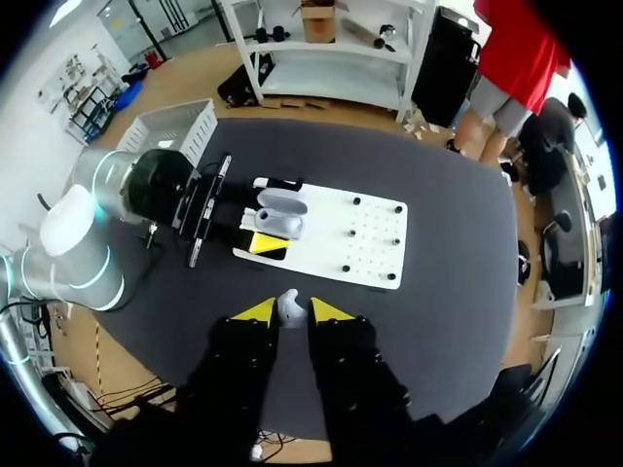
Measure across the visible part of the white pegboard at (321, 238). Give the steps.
Real size ≈ 15.7 cm
Endpoints: (315, 275), (331, 189)
Size in the image = √((331 - 315)² + (275 - 189)²) = 87 px
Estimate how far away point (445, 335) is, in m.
0.273
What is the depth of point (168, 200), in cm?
16.0
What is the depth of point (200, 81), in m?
1.822
